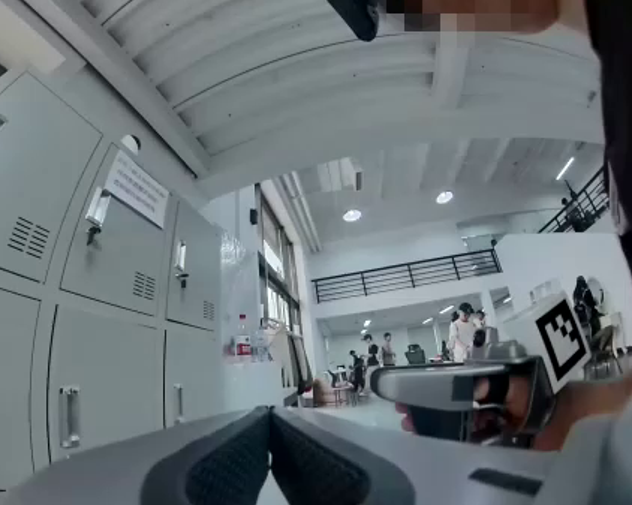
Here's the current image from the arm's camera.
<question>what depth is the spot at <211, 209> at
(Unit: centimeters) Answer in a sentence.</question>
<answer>The estimated depth of the spot at <211, 209> from the camera is 180.3 centimeters.</answer>
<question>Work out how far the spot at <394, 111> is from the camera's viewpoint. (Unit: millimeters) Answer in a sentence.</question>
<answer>In camera coordinates, the spot at <394, 111> has a depth of 1596 millimeters.</answer>
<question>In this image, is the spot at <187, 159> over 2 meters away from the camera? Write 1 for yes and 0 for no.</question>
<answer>0</answer>
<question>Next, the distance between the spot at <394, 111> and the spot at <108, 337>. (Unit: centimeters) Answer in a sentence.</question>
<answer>The actual distance between the spot at <394, 111> and the spot at <108, 337> is close to 202.6 centimeters.</answer>
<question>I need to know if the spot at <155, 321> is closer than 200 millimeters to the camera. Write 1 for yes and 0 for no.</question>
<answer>0</answer>
